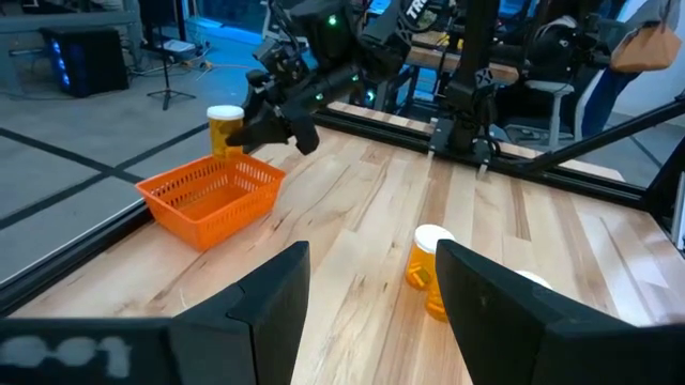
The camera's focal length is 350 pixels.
1. Would pushing the white cap at (429, 233) toward the gripper mean moving it leftward in the camera's view?
yes
2. From the wrist camera's view, if the gripper slides right, is it moving away from or toward the white cap at (429, 233)?
toward
